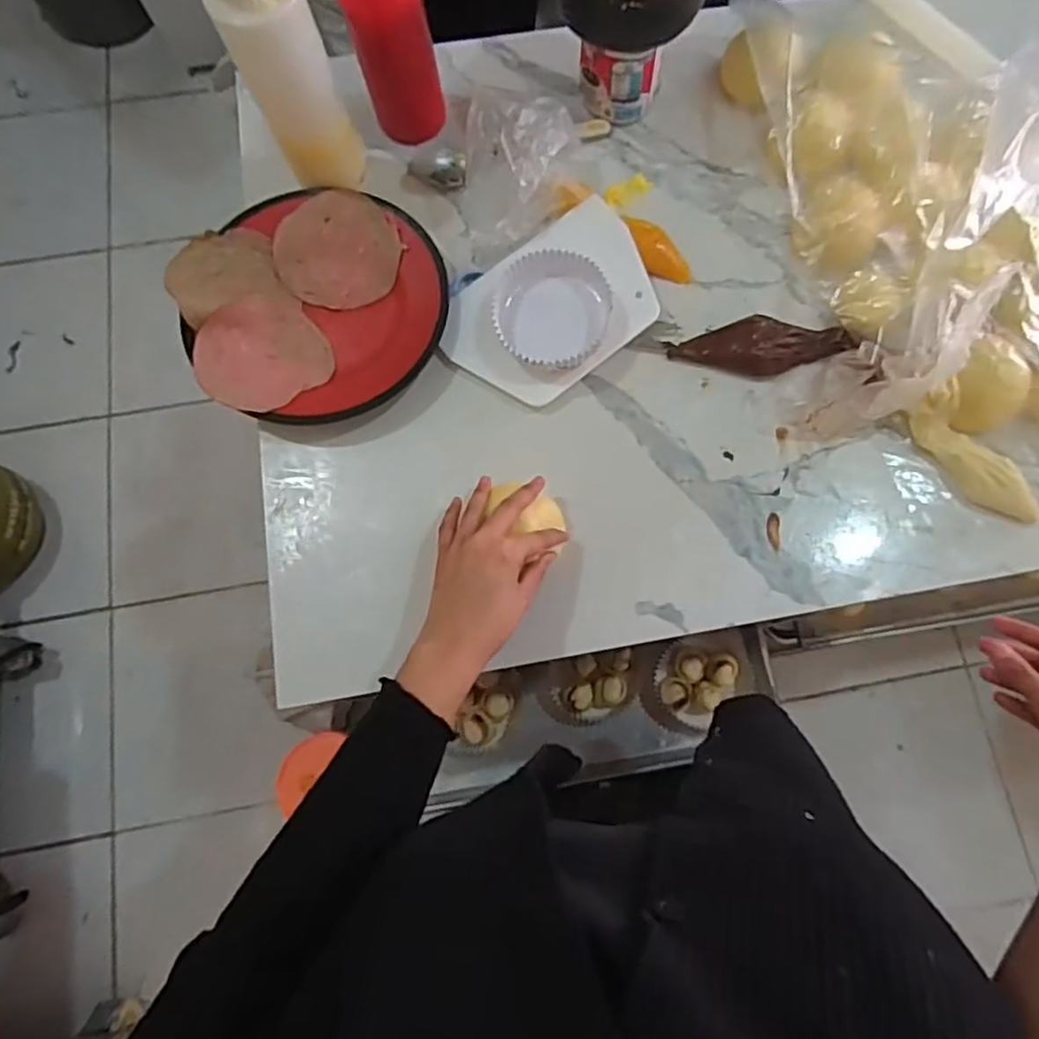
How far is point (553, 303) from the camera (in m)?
0.561
